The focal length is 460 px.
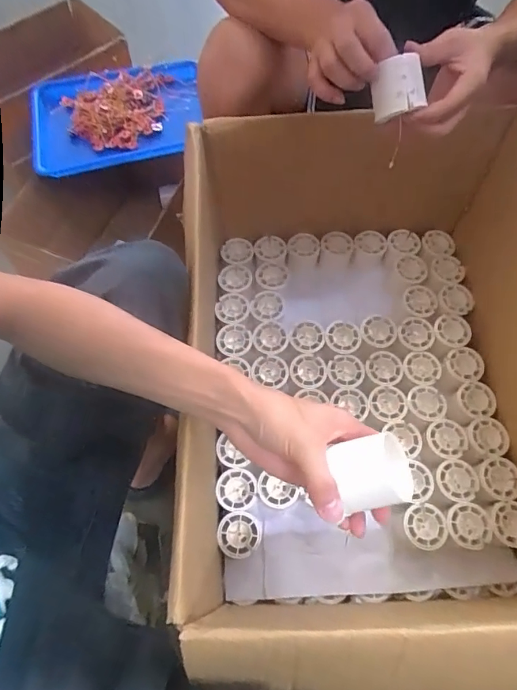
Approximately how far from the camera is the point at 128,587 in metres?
0.60

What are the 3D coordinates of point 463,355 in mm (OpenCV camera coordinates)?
(307, 16, 692)

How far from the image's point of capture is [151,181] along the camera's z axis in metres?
1.04

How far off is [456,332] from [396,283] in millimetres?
128

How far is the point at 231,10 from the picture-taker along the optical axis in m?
0.64

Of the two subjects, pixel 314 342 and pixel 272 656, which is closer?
pixel 272 656

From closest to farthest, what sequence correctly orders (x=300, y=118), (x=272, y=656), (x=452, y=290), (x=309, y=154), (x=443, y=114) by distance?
(x=272, y=656), (x=443, y=114), (x=300, y=118), (x=309, y=154), (x=452, y=290)

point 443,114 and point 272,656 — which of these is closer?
point 272,656

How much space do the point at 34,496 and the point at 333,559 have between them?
382mm

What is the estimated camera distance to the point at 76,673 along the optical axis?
391mm

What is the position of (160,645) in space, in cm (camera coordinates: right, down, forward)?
(-8.9, 27.5, 42.2)

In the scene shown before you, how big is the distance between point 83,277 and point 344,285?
1.504 feet

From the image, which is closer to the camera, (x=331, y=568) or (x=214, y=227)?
(x=331, y=568)

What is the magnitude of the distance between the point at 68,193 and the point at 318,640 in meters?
1.06

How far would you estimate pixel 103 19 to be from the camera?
101.4cm

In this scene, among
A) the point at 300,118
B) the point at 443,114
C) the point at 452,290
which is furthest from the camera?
the point at 452,290

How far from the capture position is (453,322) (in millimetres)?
709

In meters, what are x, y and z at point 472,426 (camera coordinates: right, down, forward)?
(0.300, 0.114, 0.646)

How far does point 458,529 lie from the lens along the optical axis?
1.922 ft

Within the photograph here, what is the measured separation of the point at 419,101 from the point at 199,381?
366 mm

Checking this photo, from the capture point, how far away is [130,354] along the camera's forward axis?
39.3cm

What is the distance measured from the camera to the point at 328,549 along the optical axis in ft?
2.03

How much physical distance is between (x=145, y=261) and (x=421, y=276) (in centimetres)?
47.9
